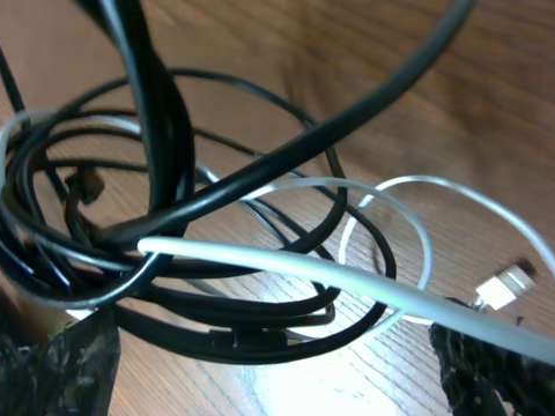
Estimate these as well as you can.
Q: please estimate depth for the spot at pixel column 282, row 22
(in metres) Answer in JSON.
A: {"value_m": 0.29}
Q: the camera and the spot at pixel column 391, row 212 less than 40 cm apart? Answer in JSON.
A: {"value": true}
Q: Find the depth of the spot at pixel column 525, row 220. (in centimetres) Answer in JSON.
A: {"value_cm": 21}
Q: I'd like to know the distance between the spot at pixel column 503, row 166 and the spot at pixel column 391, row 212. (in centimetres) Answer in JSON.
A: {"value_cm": 7}
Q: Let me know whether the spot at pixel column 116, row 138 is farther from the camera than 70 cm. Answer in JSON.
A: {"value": false}
